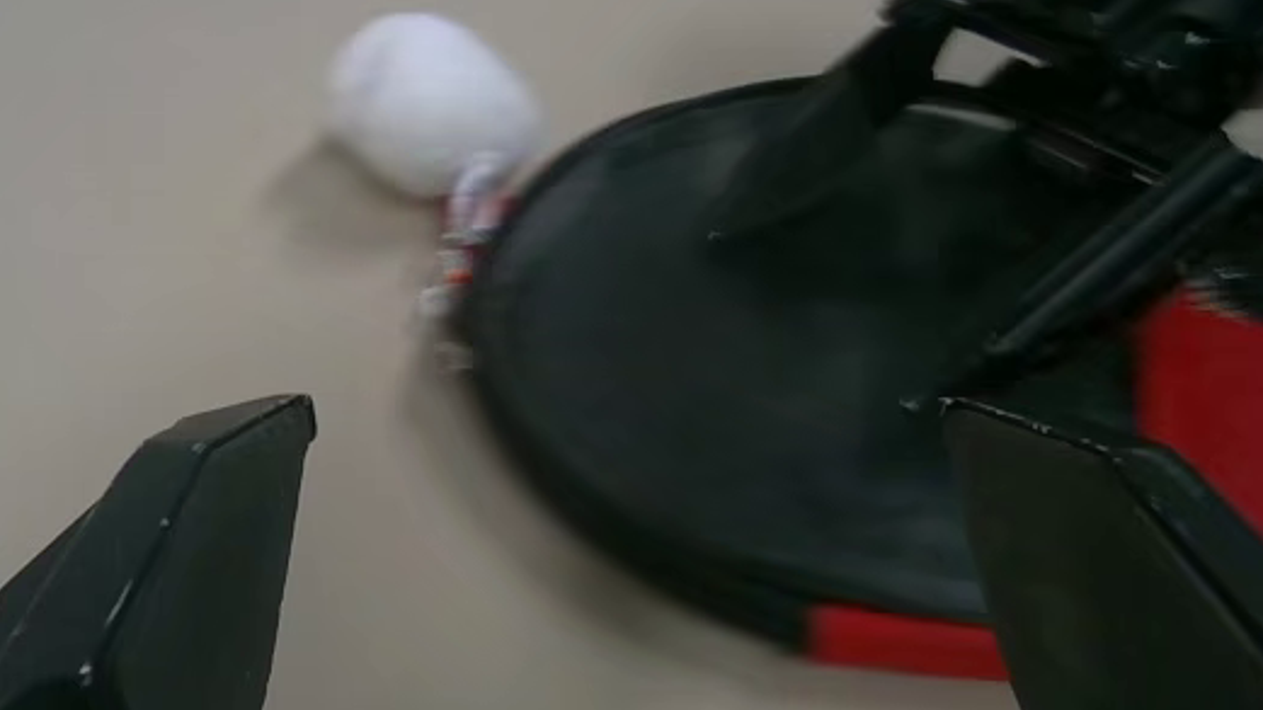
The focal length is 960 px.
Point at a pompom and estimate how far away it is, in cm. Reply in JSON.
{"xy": [430, 105], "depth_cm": 24.5}
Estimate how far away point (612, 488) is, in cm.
18.6
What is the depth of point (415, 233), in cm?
26.2
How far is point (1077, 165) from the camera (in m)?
0.201
